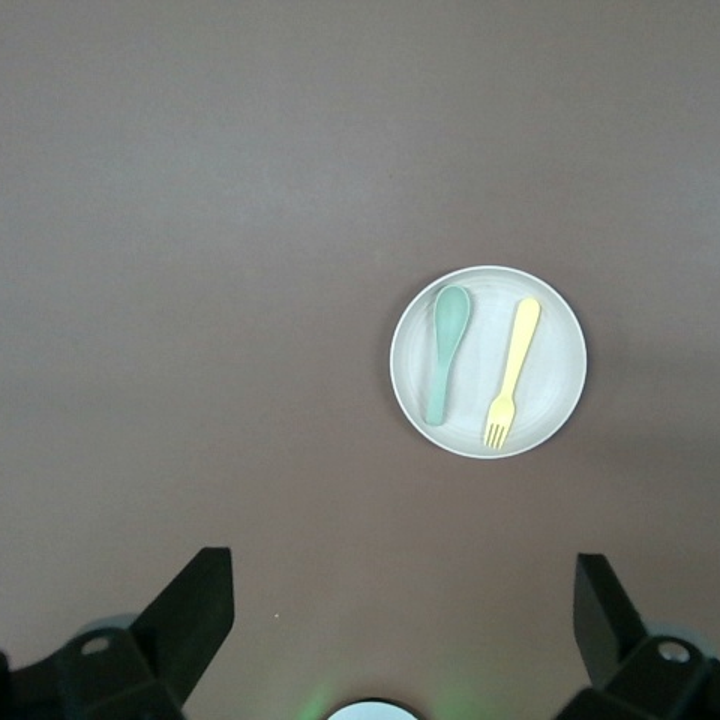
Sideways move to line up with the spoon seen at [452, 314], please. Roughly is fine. Right 2 cm
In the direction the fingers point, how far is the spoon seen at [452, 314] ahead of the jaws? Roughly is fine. Approximately 44 cm
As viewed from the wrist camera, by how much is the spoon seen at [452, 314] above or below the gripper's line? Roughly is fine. Up 8 cm
